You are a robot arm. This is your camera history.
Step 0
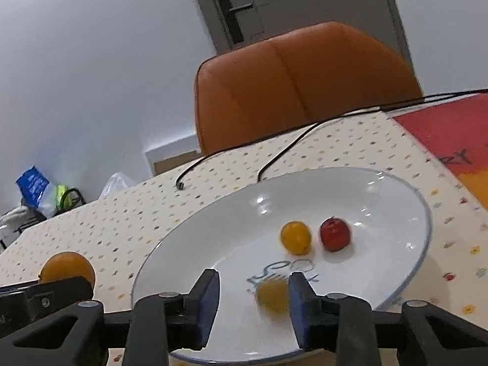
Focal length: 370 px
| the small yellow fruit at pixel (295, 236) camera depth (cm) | 27.5 |
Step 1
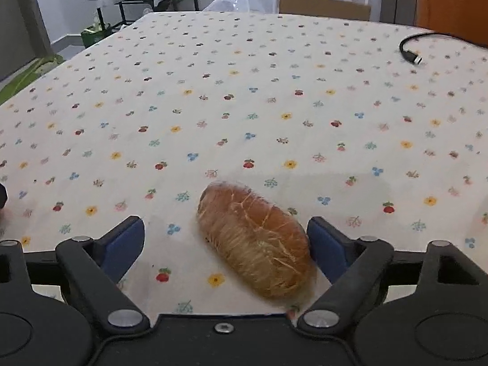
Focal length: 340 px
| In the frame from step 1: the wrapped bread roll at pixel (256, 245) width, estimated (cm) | 3.8 |
